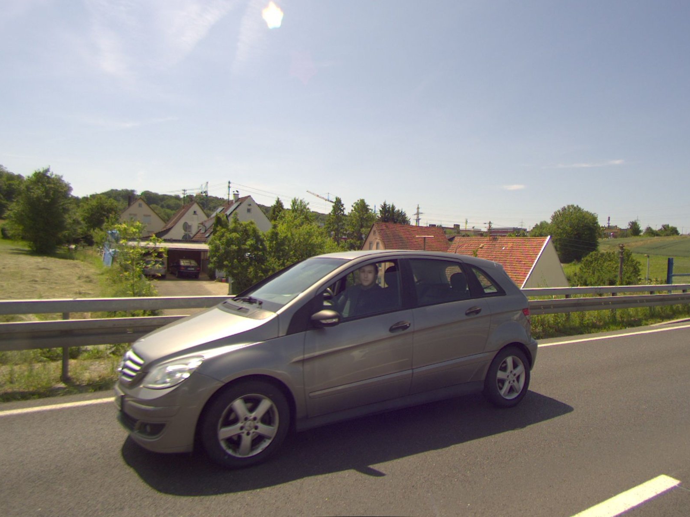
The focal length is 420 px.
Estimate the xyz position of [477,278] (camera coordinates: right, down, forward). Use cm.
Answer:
(154, 22, 483)

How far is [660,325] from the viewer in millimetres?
9916

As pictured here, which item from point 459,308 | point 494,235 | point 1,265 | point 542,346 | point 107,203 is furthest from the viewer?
point 107,203

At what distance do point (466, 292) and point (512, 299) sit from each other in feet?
1.61

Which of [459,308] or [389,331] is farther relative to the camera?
[459,308]

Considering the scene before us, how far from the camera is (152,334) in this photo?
18.2 feet

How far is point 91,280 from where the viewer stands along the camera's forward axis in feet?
82.8

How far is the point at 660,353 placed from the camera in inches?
272

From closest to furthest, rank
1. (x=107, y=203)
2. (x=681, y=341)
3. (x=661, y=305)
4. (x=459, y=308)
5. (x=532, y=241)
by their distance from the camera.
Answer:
(x=459, y=308) → (x=681, y=341) → (x=661, y=305) → (x=532, y=241) → (x=107, y=203)

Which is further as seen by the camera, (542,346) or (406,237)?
(406,237)

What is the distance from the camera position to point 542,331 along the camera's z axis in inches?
181

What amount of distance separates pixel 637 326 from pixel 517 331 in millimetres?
7411

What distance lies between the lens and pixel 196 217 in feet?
201

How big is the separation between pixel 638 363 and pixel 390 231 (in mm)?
63190

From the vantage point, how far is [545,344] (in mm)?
4703

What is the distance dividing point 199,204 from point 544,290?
61420 mm

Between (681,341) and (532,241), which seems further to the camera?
(532,241)

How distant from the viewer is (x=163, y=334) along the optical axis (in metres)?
5.62

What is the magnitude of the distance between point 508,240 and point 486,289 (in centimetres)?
4977

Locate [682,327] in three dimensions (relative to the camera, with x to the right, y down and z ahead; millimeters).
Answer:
(7857, 1552, 9486)

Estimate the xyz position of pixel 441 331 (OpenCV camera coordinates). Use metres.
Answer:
(0.92, 0.66, 3.99)

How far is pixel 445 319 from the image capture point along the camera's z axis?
13.2 ft

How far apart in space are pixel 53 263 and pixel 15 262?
8.02 feet
